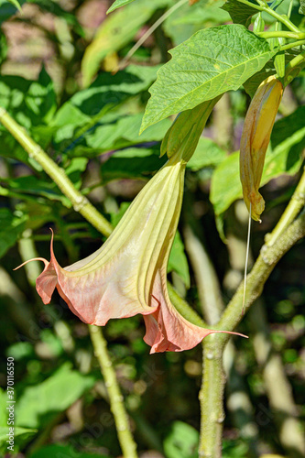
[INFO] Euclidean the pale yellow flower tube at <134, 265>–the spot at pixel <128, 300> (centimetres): 3.7
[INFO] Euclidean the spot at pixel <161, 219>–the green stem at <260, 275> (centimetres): 13.8
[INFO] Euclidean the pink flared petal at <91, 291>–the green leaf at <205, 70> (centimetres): 21.3
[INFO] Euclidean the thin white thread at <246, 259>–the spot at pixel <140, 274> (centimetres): 9.4
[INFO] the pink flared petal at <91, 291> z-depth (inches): 25.9
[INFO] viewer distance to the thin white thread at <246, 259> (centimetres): 65.4
